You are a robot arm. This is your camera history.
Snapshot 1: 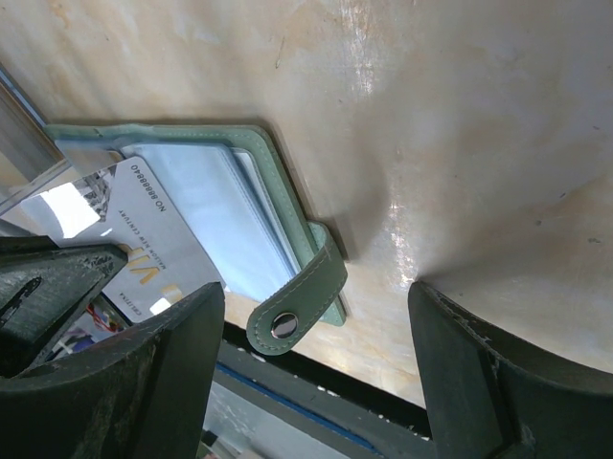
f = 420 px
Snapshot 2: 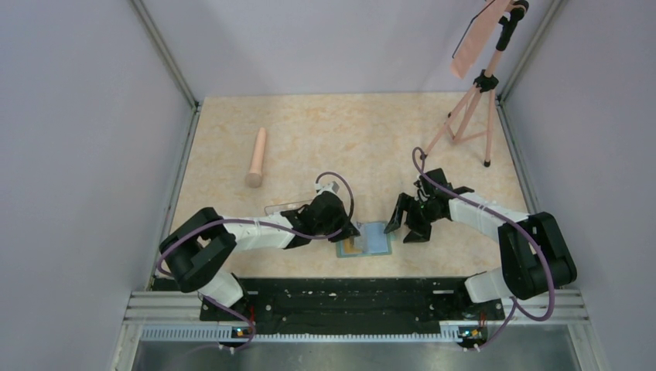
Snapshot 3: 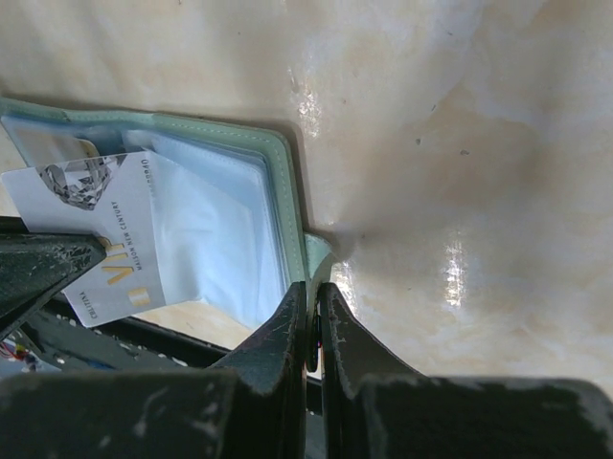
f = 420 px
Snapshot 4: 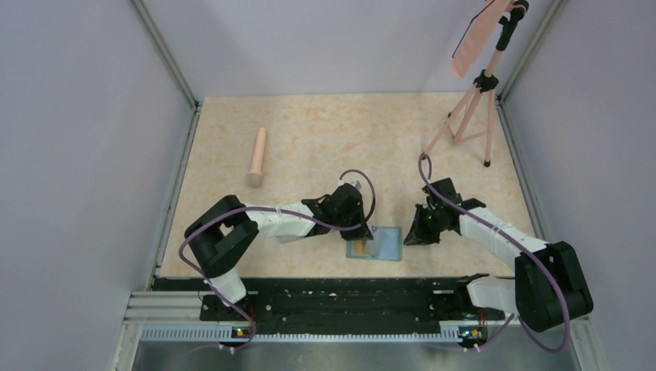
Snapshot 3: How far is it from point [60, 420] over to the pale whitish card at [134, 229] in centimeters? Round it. 16 centimetres
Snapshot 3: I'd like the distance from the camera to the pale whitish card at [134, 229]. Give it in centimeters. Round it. 18 centimetres
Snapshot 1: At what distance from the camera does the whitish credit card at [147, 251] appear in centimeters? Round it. 20 centimetres
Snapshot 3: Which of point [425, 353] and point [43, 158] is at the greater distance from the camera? point [43, 158]
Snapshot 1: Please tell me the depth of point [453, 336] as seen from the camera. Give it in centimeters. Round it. 10 centimetres
